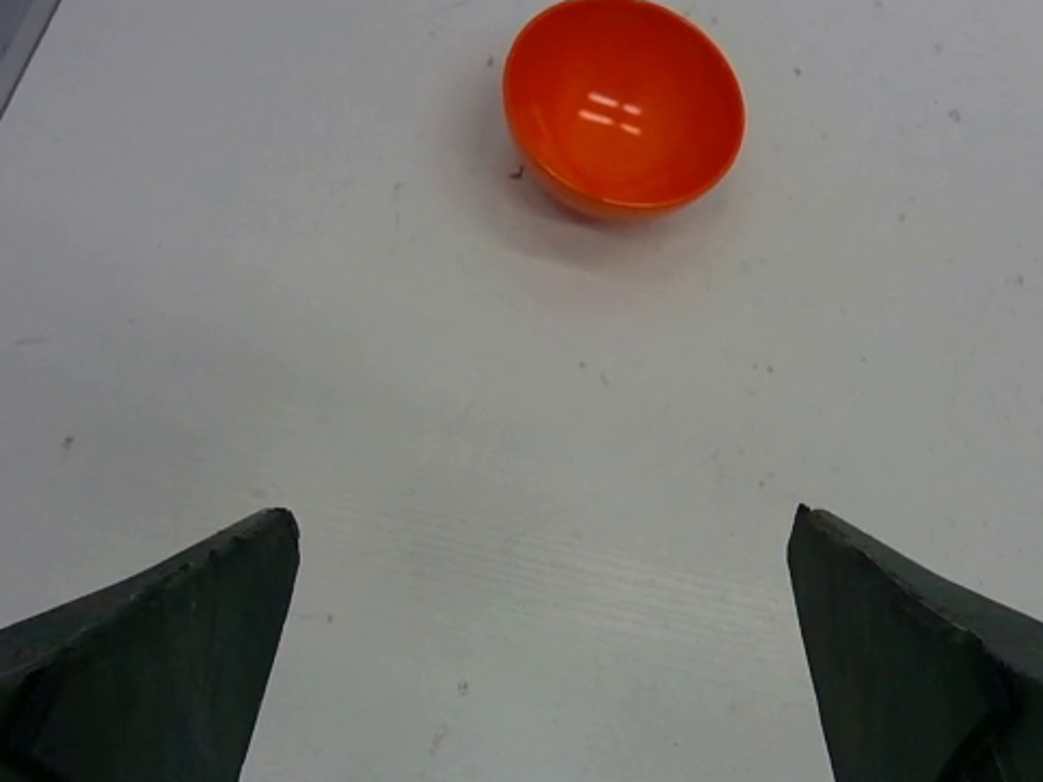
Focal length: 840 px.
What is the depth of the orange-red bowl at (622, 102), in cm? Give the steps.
Physical size ~ 11.2 cm
Edge pixels: (504, 110), (744, 99)
Apparent size = sqrt((744 - 504)**2 + (110 - 99)**2) = 240 px
Distance = focal length * physical size / apparent size = 840 * 11.2 / 240 = 39.2 cm
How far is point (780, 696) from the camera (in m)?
0.372
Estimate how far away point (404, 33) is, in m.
0.430
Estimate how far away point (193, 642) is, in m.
0.111
